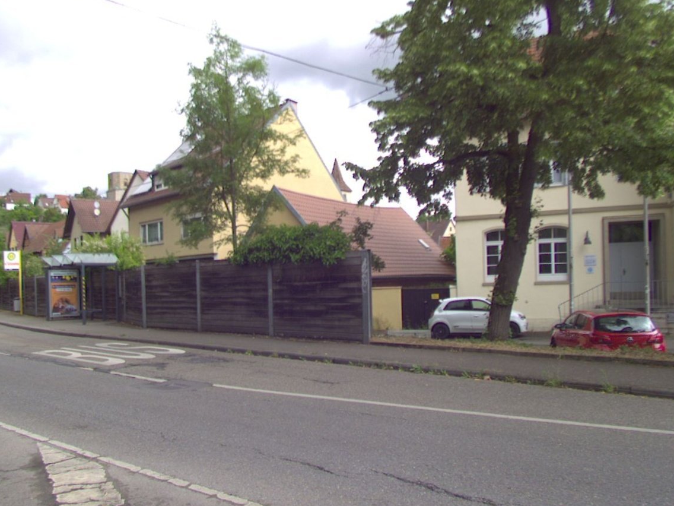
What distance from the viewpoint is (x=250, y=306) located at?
15.8 meters

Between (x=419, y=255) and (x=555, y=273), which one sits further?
(x=419, y=255)

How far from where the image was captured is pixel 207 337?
1579 centimetres

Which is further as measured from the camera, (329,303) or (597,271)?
(597,271)

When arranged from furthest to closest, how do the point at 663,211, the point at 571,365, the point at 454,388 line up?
the point at 663,211, the point at 571,365, the point at 454,388

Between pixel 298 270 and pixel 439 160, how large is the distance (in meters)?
5.36

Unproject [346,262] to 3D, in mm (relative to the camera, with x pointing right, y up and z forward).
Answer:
(185, -209, 13740)

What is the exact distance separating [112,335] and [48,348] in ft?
7.75

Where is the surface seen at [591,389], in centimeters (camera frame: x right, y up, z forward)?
(345, -184, 855)

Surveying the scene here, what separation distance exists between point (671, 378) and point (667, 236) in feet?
56.0

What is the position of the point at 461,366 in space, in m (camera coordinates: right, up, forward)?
(2.02, -1.83, 10.02)

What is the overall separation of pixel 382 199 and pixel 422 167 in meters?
1.69

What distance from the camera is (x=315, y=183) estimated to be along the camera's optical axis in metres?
40.0

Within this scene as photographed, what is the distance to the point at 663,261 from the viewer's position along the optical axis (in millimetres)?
23636

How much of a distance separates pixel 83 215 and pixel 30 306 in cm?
2833

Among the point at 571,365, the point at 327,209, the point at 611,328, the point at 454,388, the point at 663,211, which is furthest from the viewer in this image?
the point at 327,209

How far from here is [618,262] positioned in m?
25.0

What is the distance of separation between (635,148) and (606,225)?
10.6 m

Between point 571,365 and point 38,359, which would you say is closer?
point 571,365

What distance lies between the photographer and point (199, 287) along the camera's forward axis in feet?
56.2

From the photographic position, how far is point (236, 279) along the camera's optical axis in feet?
53.0

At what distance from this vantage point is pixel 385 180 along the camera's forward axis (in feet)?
50.0

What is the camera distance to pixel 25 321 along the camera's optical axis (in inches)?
1026
